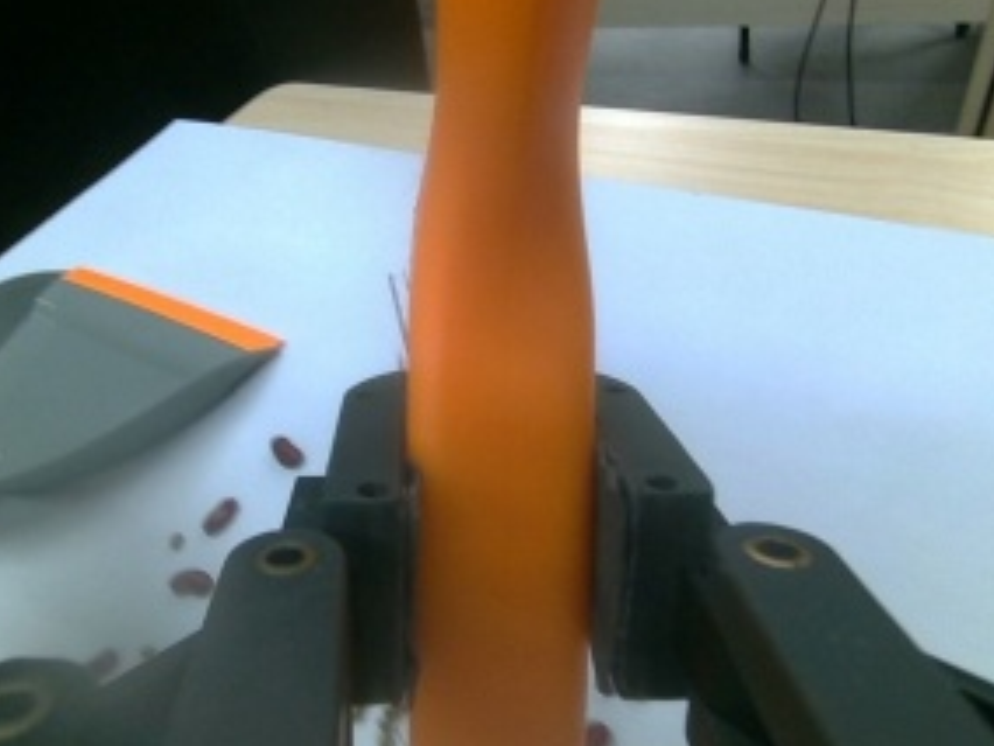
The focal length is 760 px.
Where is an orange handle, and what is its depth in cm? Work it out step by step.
Location: (502, 401)
Edge pixels: (410, 388), (592, 389)
Size in pixels = sqrt((592 - 410)^2 + (389 - 388)^2) = 182 px
Physical size ≈ 2.0 cm
Distance = focal length * physical size / size in pixels = 760 * 2.0 / 182 = 8.4 cm
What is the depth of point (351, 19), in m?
1.19
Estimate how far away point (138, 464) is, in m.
0.33
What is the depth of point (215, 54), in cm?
103.4
